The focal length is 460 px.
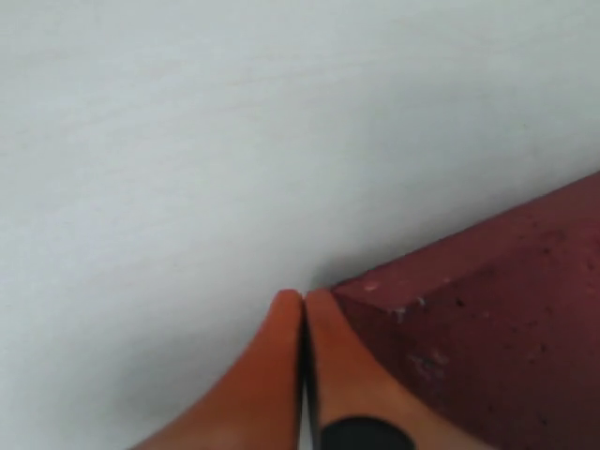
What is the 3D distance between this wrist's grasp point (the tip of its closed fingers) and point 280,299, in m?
0.016

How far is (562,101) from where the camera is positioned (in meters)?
0.185

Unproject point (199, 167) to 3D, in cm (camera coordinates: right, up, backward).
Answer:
(-3.2, 1.2, -14.7)

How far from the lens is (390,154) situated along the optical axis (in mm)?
164

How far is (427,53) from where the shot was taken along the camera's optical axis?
0.566 ft

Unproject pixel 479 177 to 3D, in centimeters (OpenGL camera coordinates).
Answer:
(6.7, 1.0, -17.2)

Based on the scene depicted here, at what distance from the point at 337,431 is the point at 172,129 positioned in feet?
0.363

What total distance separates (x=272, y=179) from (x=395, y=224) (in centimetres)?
4.6

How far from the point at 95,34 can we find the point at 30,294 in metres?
0.080

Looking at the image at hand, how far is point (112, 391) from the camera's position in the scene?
0.437 feet

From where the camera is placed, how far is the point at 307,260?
6.02 inches

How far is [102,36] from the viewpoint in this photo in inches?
5.70

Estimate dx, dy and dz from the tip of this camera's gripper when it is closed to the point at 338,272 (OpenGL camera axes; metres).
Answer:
(0.012, 0.009, -0.035)

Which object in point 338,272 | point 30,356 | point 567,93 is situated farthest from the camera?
point 567,93

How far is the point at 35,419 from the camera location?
0.419 feet

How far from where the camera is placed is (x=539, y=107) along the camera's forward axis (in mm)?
182

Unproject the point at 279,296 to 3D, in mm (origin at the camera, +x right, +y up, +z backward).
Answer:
(-4, -22, -110)

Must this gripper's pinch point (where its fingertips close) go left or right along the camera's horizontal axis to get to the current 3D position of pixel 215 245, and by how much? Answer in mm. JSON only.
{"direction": "left", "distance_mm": 28}

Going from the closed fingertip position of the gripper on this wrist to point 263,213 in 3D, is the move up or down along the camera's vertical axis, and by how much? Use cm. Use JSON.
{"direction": "up", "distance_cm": 2.9}

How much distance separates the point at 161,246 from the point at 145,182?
0.020 m

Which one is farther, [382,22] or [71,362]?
[382,22]

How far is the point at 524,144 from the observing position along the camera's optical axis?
178 millimetres

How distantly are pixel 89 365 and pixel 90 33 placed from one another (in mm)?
99

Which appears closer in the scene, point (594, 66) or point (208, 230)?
point (208, 230)

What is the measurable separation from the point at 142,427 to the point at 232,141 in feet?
0.294

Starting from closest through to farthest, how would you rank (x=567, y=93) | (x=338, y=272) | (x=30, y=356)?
(x=30, y=356) < (x=338, y=272) < (x=567, y=93)

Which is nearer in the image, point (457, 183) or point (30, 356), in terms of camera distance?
point (30, 356)
